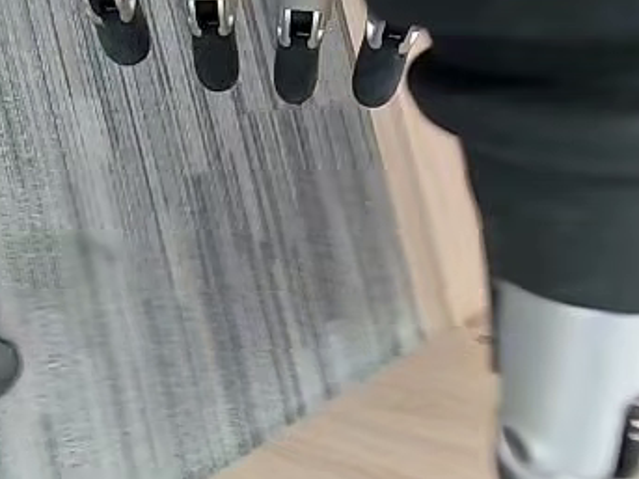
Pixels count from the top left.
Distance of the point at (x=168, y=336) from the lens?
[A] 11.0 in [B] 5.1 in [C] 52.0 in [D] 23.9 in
D

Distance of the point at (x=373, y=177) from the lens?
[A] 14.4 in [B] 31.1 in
B

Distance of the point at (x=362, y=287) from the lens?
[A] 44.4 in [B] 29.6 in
B

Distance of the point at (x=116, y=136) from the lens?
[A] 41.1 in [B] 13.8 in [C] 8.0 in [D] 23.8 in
D

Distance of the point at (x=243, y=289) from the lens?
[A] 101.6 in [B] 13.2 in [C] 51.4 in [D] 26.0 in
D

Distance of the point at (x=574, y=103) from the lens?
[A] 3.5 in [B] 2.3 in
B

